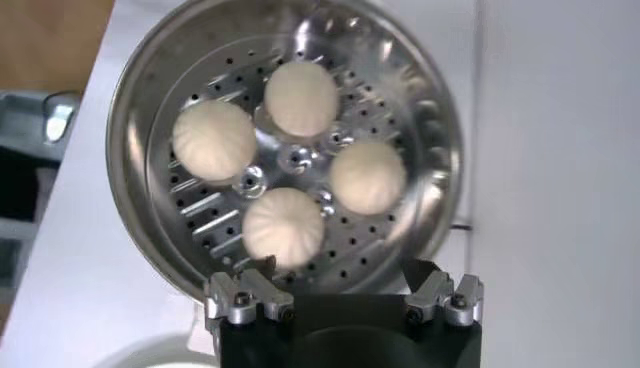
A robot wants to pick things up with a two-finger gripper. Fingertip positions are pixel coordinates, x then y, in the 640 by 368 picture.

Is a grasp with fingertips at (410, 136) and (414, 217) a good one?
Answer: No

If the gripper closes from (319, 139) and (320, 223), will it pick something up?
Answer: No

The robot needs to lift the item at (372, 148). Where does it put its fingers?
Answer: [[341, 141], [388, 216]]

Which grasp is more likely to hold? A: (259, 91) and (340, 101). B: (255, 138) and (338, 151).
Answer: A

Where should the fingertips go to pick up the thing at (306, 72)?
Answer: [[258, 91], [342, 117]]

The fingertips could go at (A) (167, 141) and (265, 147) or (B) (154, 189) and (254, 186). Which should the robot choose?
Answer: A

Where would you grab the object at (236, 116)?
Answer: [[170, 161], [260, 125]]

